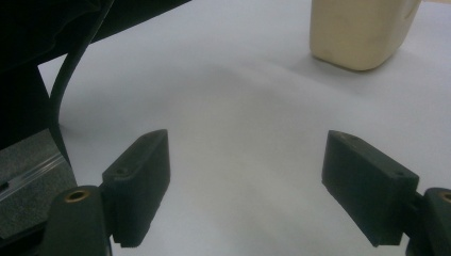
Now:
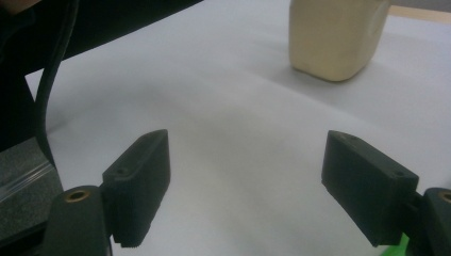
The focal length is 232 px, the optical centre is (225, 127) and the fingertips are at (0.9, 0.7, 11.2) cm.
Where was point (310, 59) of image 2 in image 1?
[333, 46]
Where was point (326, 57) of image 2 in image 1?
[351, 44]
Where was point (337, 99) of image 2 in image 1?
[359, 91]
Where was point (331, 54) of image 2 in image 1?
[357, 41]
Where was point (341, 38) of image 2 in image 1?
[371, 23]
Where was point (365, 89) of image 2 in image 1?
[393, 78]
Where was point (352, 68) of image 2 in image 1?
[380, 56]
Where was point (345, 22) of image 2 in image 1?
[375, 5]
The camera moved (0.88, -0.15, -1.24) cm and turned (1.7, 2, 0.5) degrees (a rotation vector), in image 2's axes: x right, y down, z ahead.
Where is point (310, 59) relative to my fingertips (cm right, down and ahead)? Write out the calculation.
Same point in image 1: (333, 46)
Lens distortion: small, but the shift is too small to rely on once the turn is undone
Estimated depth ≈ 27.0 cm
Right of the camera = (x - centre x) × depth / focal length = (310 - 225) × 27.0 / 232 = 9.9 cm
Down from the camera = (y - centre y) × depth / focal length = (59 - 127) × 27.0 / 232 = -7.9 cm
From the fingertips = (right, down, depth) - fingertips = (9.9, -7.9, 27.0) - (0.9, 0.7, 11.2) = (9.0, -8.6, 15.8) cm
Between the fingers? no
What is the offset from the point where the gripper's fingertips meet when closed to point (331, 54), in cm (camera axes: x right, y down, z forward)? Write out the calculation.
Same point in image 1: (357, 41)
Lens distortion: small, but the shift is too small to rely on once the turn is undone
Estimated depth ≈ 24.7 cm
Right of the camera = (x - centre x) × depth / focal length = (331 - 225) × 24.7 / 232 = 11.3 cm
Down from the camera = (y - centre y) × depth / focal length = (54 - 127) × 24.7 / 232 = -7.8 cm
From the fingertips = (right, down, depth) - fingertips = (11.3, -7.8, 24.7) - (0.9, 0.7, 11.2) = (10.4, -8.5, 13.5) cm
Between the fingers? no
